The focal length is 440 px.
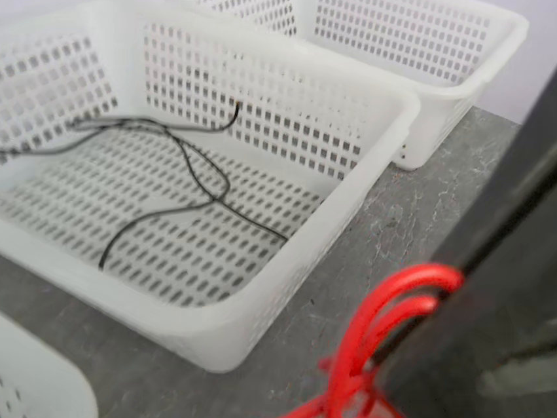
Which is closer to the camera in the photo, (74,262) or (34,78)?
(74,262)

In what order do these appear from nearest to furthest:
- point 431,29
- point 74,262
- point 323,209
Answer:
point 74,262, point 323,209, point 431,29

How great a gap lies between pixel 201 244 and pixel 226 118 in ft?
0.457

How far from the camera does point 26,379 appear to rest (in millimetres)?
183

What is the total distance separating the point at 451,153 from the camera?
0.465 meters

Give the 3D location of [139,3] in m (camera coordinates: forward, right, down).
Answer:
(0.472, -0.125, -0.182)

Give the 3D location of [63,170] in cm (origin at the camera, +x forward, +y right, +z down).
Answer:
(44.9, -18.2, -3.1)

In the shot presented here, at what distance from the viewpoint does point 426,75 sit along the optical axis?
576mm

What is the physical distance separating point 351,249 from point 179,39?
252mm

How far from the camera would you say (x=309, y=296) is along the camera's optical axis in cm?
33.3

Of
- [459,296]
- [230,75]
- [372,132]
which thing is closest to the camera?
[459,296]

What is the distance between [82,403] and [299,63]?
299mm

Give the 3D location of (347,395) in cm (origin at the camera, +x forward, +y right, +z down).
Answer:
(7.6, 1.3, 3.1)

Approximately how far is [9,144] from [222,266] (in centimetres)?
21.9

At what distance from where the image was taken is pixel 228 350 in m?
0.262

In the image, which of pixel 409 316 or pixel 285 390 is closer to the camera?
pixel 409 316

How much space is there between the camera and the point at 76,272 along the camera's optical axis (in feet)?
0.718

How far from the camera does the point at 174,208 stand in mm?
403

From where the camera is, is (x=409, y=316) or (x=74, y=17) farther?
(x=74, y=17)

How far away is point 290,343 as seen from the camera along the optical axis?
1.001 ft

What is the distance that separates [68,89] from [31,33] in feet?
0.161

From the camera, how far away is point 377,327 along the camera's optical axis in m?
0.071

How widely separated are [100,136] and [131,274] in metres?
0.188
